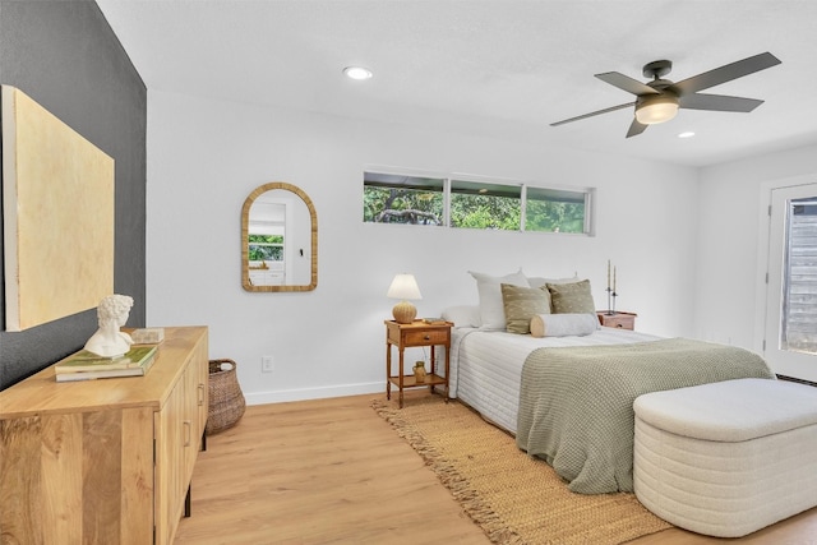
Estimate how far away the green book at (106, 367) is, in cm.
143.9
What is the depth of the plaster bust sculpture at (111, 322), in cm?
153.7
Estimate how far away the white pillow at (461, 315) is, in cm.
370.4
